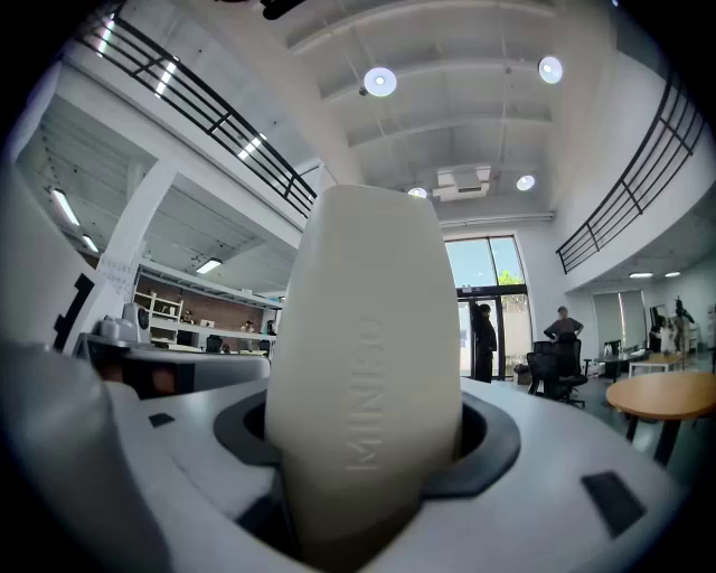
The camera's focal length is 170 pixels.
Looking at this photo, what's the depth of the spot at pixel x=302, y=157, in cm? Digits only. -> 357.5
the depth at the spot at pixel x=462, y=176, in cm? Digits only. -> 347.8
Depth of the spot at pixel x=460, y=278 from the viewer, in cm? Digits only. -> 493.7
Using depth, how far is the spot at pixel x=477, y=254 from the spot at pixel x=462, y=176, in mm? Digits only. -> 2572
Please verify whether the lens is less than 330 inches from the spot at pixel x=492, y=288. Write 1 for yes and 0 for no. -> 1
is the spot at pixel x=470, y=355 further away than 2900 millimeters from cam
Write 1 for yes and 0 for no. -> 1
